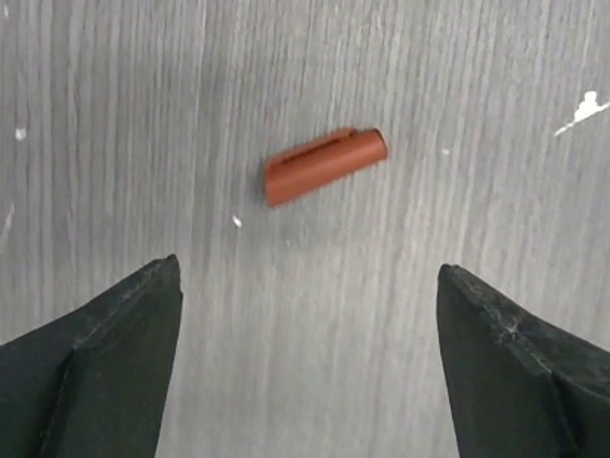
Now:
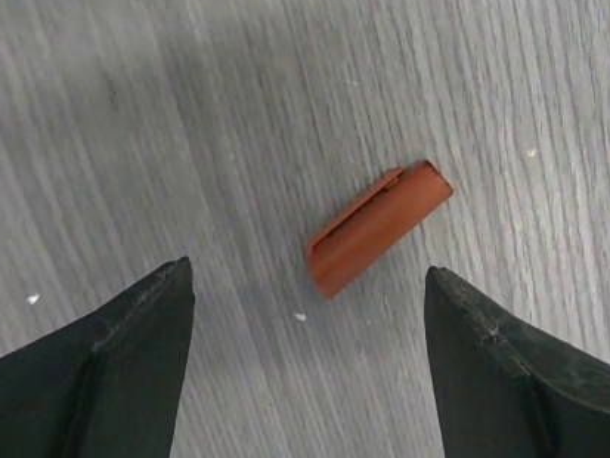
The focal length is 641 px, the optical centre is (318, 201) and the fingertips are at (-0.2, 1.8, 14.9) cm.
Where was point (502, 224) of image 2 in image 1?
[409, 197]
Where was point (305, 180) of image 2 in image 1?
[280, 114]
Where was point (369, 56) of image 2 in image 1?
[359, 40]
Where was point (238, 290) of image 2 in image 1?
[197, 181]
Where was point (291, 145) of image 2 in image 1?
[280, 84]
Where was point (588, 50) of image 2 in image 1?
[503, 93]
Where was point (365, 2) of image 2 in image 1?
[369, 1]
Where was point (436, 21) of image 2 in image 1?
[412, 34]
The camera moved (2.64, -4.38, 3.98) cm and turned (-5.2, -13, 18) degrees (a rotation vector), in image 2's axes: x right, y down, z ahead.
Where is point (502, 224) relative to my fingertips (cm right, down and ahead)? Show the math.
In image 1: (409, 197)
Lens distortion: small
With the camera's turn undone = (409, 197) rotated by (5.2, 13, -18) degrees = (548, 84)
Shift in y = 84 − 224 = -140 px
Pixels from centre = 84 − 201 = -117 px
Depth = (focal length × move down − pixels from centre × move ahead) ÷ shift = (641 × (-4.38) − (-117) × 3.98) ÷ (-140) = (-2807.58 − (-465.66)) ÷ (-140) = -2341.92 ÷ (-140) = 16.7 cm
Right of the camera = (x − centre x) × depth ÷ focal length = (502 − 318) × 16.7 ÷ 641 = 4.8 cm
Down from the camera = (y − centre y) × depth ÷ focal length = (224 − 201) × 16.7 ÷ 641 = 0.6 cm
Offset = (right, down, depth) − fingertips = (4.8, 0.6, 16.7) − (-0.2, 1.8, 14.9) = (5.0, -1.2, 1.8) cm
Between the fingers? no
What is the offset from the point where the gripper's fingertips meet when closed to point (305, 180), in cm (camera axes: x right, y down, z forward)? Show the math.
In image 1: (280, 114)
Lens distortion: small
With the camera's turn undone = (280, 114) rotated by (5.2, 13, -18) degrees = (390, 47)
Shift in y = 47 − 180 = -133 px
Pixels from centre = 47 − 201 = -154 px
Depth = (focal length × move down − pixels from centre × move ahead) ÷ shift = (641 × (-4.38) − (-154) × 3.98) ÷ (-133) = (-2807.58 − (-612.92)) ÷ (-133) = -2194.66 ÷ (-133) = 16.5 cm
Right of the camera = (x − centre x) × depth ÷ focal length = (305 − 318) × 16.5 ÷ 641 = -0.3 cm
Down from the camera = (y − centre y) × depth ÷ focal length = (180 − 201) × 16.5 ÷ 641 = -0.5 cm
Offset = (right, down, depth) − fingertips = (-0.3, -0.5, 16.5) − (-0.2, 1.8, 14.9) = (-0.1, -2.3, 1.6) cm
Between the fingers? no
